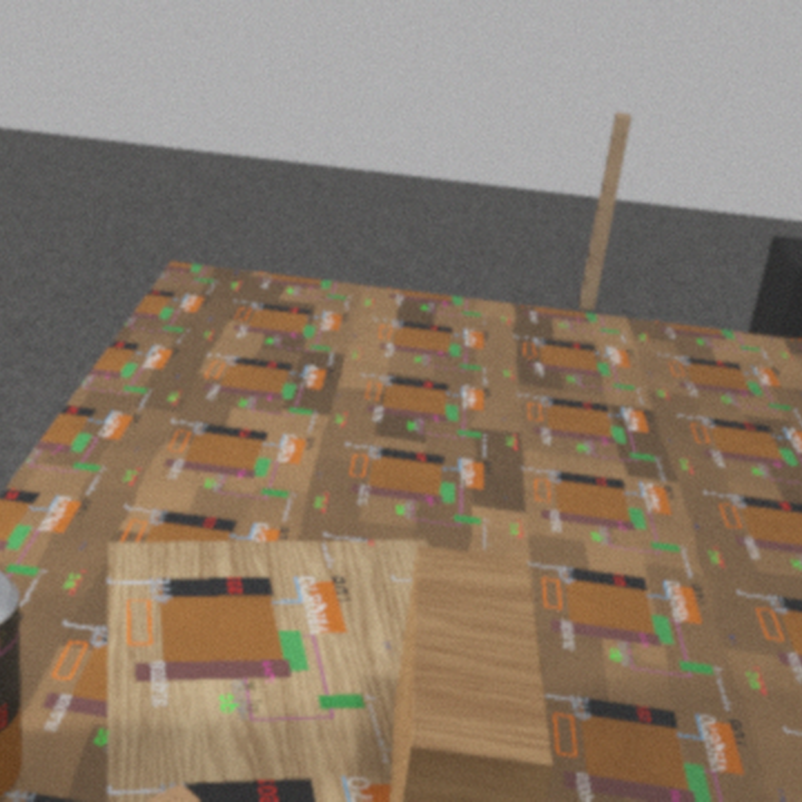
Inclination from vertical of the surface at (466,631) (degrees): 90 degrees
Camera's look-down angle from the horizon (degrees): 25 degrees
